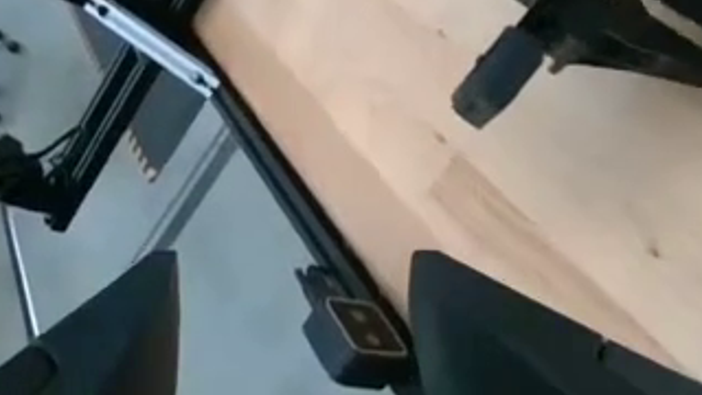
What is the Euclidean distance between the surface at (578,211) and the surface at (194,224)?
Best guess: 181.4cm.
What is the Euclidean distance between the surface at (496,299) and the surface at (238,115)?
Best guess: 54.4cm.
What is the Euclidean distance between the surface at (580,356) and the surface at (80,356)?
Best guess: 5.0cm.
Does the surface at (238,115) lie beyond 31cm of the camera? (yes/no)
yes
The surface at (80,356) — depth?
6.8cm from the camera.
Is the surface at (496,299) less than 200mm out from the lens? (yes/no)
yes
